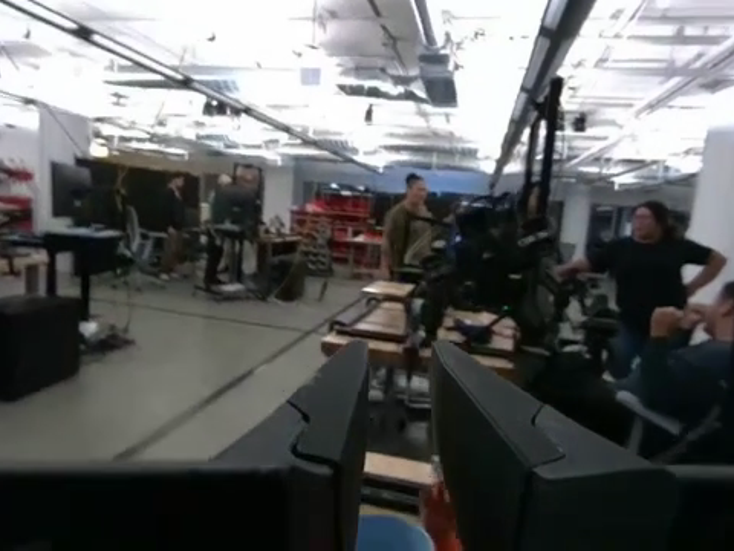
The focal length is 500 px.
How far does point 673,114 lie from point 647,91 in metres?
0.354

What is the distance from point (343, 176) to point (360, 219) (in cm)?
58.9

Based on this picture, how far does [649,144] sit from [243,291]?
511.9 centimetres

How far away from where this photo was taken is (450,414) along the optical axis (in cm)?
8.6

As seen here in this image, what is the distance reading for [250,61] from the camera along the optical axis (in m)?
5.578

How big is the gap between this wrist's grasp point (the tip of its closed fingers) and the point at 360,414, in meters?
0.035

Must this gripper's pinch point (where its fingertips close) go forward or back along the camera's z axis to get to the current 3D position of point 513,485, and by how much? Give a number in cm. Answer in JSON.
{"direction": "back", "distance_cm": 4.7}

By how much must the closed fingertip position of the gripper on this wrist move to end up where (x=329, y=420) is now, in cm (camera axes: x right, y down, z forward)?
(-1.4, 0.0, -4.1)

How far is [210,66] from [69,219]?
2.469 meters

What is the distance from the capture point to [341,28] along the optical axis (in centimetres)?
477.1

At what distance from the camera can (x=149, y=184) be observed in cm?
573.4

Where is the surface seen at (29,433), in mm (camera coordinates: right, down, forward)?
(-1911, 896, 2744)

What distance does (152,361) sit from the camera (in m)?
4.088

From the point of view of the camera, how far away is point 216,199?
240.27 inches

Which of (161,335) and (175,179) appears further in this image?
(175,179)

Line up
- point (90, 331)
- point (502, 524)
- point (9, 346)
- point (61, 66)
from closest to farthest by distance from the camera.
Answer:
point (502, 524)
point (9, 346)
point (90, 331)
point (61, 66)

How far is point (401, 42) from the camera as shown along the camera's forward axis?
16.226 feet

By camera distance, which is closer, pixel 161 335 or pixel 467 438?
pixel 467 438

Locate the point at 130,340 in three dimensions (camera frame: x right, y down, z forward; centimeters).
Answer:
(-218.1, 59.9, 451.7)

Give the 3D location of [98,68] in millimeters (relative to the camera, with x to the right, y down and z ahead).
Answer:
(-2963, -2286, 5399)

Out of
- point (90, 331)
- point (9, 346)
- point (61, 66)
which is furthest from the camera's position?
point (61, 66)

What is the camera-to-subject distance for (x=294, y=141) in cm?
627.7

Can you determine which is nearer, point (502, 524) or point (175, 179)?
point (502, 524)

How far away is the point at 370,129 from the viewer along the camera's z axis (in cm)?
600.2

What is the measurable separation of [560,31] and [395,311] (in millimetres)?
1751

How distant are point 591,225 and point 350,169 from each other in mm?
2946

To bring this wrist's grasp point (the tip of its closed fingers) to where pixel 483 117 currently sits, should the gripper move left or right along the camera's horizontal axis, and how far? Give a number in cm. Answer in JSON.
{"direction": "right", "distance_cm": 136.1}
